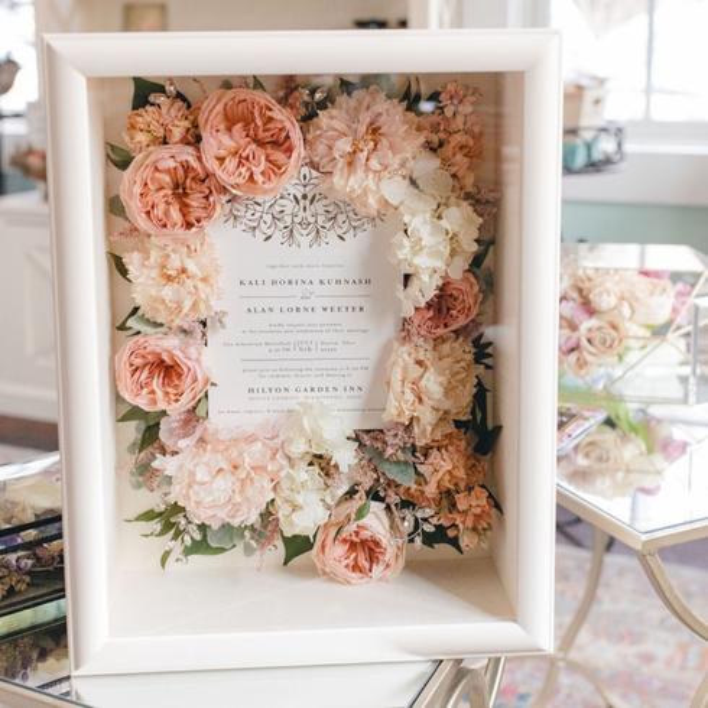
1. Quick one: is the wedding invitation card under 0.3 metres wide?
Yes.
2. how wide the white shadow box frame is (m)? Number only.
0.300
3. Width of the framed floral arrangement @ <307, 344> please. Use m. Number only.
0.311
